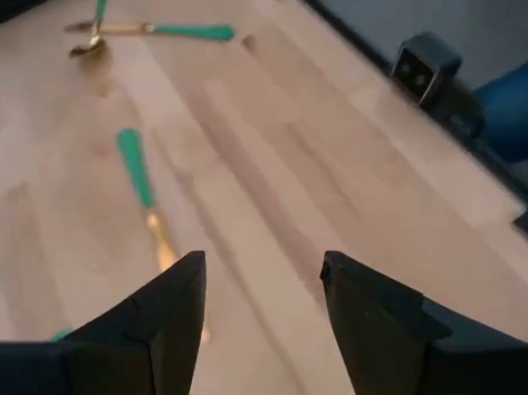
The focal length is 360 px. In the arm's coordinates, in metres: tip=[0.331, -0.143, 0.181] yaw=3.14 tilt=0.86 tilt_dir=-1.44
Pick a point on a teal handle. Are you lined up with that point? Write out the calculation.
Teal handle: pixel (128, 135)
Where the gripper would land if lowered straight down: (289, 347)
Gap right in the image ≈ -0.149 m
Gap up in the image ≈ 0.206 m
Image right, in the arm's axes = (cos(yaw), sin(yaw)) = (cos(3.14), sin(3.14)) = (-1.000, 0.002)
Image up, in the arm's axes = (-sin(yaw), cos(yaw)) = (-0.002, -1.000)
Move = gap right * image right + gap up * image up = -0.149 * (-1.000, 0.002) + 0.206 * (-0.002, -1.000) = (0.149, -0.206) m
Goal = tip + move = (0.331, -0.143) + (0.149, -0.206) = (0.480, -0.349) m
Length of the move = sqrt(0.149^2 + (-0.206)^2) = 0.254 m
Lined up (within 0.02 m)? 0.254 >= 0.02, so no
